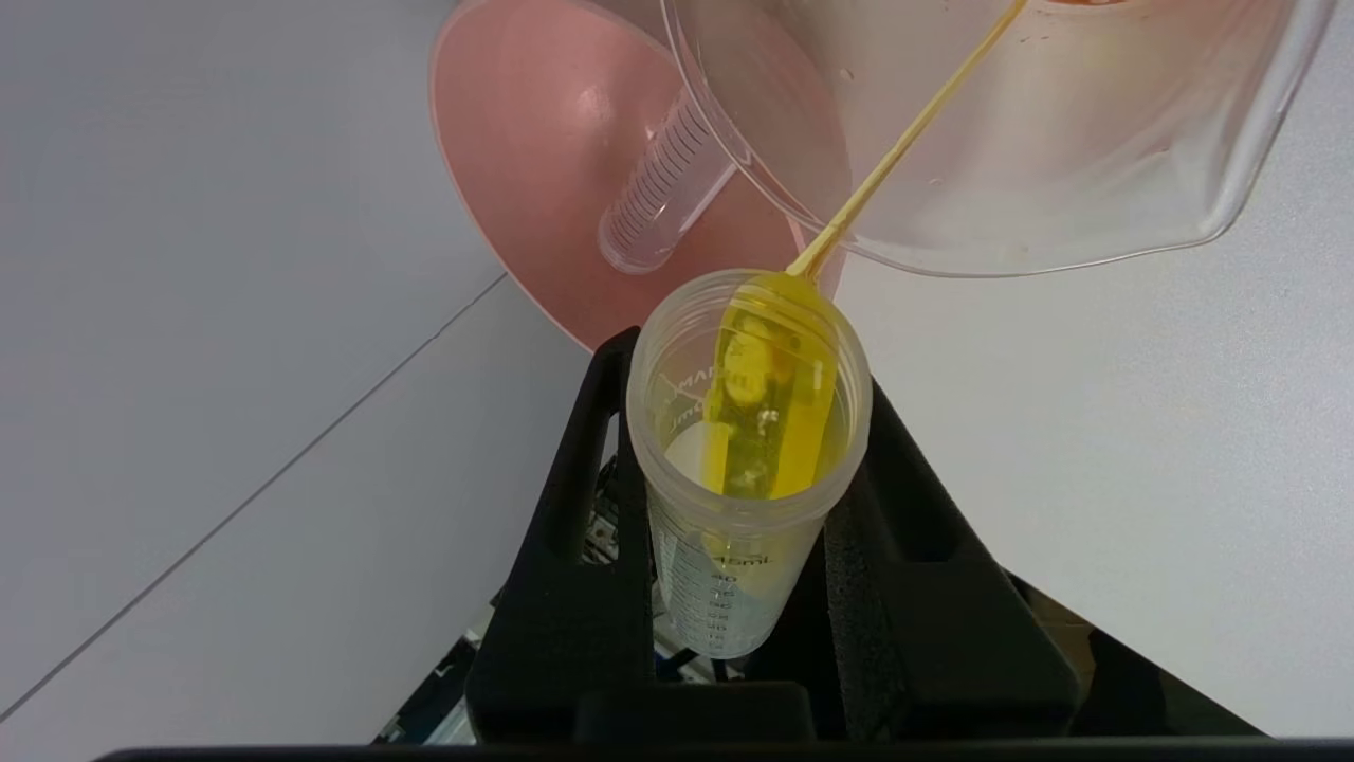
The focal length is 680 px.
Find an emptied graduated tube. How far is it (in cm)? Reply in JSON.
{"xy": [683, 170], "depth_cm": 21.6}
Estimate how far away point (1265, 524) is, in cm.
24.0
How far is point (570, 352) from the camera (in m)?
0.561
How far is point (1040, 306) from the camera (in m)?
0.234
